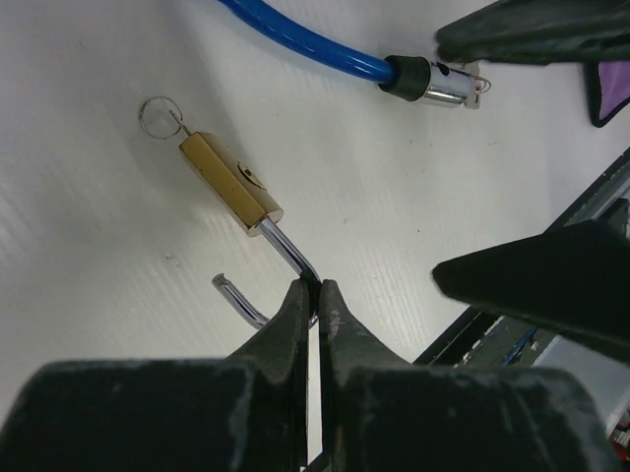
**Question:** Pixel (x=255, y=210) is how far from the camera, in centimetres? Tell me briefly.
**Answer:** The distance from the camera to pixel (x=255, y=210) is 13.6 centimetres.

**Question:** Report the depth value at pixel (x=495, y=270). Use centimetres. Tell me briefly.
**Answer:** Measured from the camera, pixel (x=495, y=270) is 14.5 centimetres away.

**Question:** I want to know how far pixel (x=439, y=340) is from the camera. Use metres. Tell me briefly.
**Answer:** Pixel (x=439, y=340) sits 0.349 metres from the camera.

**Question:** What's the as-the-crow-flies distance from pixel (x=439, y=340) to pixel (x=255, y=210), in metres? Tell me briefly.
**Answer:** The direct distance between pixel (x=439, y=340) and pixel (x=255, y=210) works out to 0.271 metres.

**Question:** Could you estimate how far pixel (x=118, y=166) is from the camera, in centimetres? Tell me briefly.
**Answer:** Pixel (x=118, y=166) lies at roughly 15.8 centimetres from the camera.

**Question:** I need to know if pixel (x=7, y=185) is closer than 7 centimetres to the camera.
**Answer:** no

